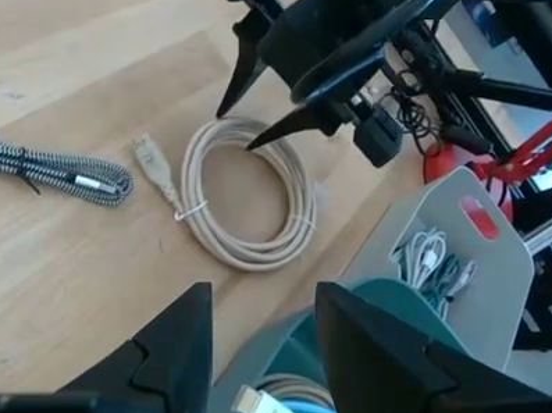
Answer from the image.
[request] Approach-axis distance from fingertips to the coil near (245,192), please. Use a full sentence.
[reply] Ignoring sideways offset, the coil near (245,192) is ahead of the fingertips along the approach axis by 28.5 cm.
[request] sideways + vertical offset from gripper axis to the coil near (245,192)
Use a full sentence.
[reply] In the gripper's own frame, pointing the fingers straight at the coil near (245,192) calls for a shift of 1.1 cm right and 5.9 cm down.
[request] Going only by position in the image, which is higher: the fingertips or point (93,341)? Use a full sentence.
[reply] In the image, the fingertips appear higher than point (93,341).
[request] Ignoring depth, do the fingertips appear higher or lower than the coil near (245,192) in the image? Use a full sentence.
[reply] In the image, the fingertips appear lower than the coil near (245,192).
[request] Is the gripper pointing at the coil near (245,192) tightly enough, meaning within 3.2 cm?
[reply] no
